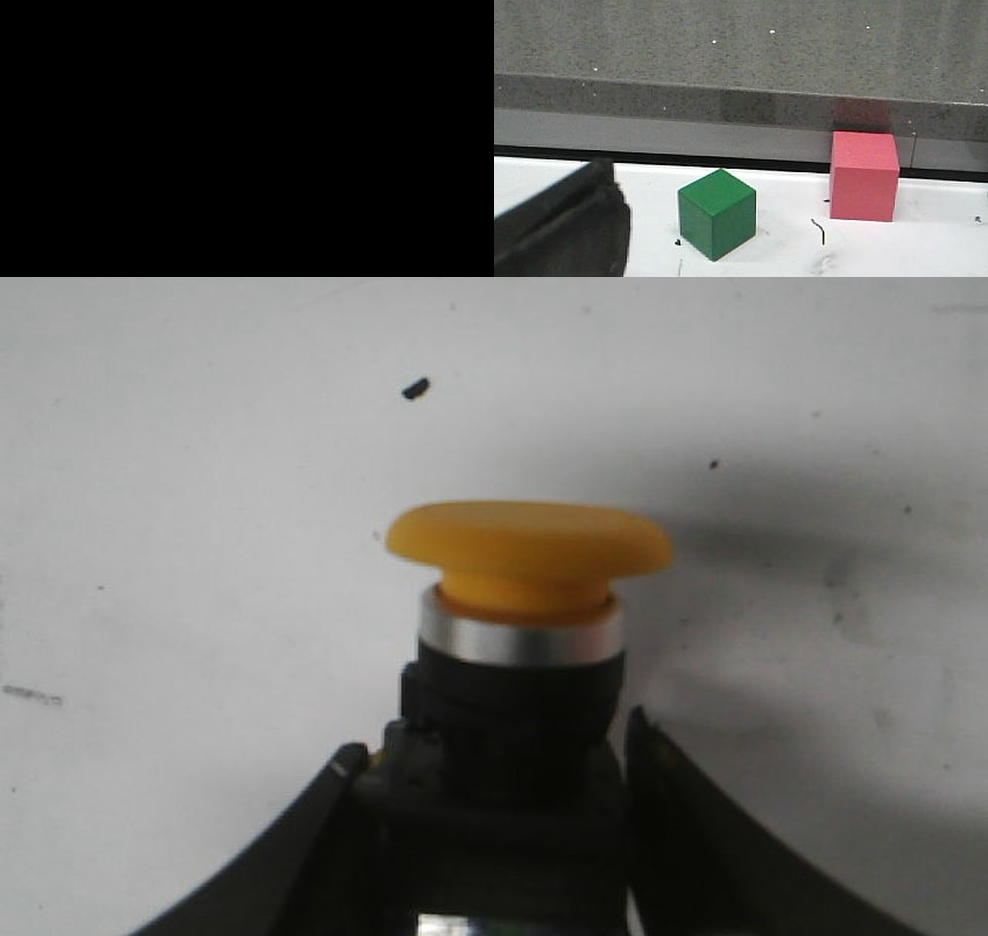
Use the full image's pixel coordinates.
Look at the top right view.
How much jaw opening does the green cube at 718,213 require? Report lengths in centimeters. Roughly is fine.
around 8 cm
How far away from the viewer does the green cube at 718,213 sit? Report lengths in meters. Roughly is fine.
around 0.46 m
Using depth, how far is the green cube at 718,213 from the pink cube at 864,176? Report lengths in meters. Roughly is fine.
around 0.13 m
